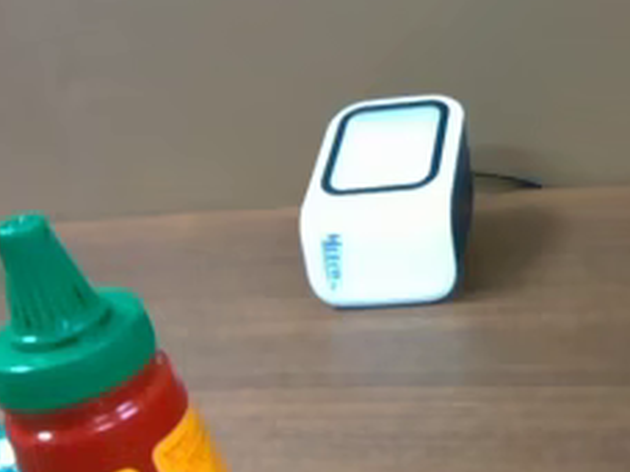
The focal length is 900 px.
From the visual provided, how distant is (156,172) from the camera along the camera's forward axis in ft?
2.41

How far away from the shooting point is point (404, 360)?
1.551ft

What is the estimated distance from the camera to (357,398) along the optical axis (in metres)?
0.45

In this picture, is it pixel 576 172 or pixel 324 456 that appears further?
pixel 576 172

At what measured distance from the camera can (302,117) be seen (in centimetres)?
66.9

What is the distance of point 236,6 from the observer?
0.65 meters

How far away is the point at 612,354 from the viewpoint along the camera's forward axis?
0.43 metres

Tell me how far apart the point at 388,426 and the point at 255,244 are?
0.834 ft

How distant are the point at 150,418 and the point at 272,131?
45.5cm

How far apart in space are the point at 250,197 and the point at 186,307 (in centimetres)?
15.0

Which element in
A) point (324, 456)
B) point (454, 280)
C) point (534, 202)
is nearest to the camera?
point (324, 456)

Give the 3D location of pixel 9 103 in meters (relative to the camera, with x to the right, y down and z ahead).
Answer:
(-0.224, -0.102, 0.754)

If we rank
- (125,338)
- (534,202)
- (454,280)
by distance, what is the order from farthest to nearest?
(534,202) → (454,280) → (125,338)

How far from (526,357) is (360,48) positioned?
0.28 m

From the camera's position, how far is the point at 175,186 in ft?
2.42

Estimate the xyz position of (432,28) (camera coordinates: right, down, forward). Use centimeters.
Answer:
(8.0, -14.0, 60.3)

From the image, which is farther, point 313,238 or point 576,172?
point 576,172

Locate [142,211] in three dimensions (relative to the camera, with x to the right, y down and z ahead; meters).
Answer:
(-0.129, -0.020, 0.758)

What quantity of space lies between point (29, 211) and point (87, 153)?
8.4 cm

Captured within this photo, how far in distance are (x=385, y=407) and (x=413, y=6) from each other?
11.32 inches

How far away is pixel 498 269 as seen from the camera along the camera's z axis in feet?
1.75

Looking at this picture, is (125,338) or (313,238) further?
(313,238)

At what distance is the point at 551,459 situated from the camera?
37.4cm
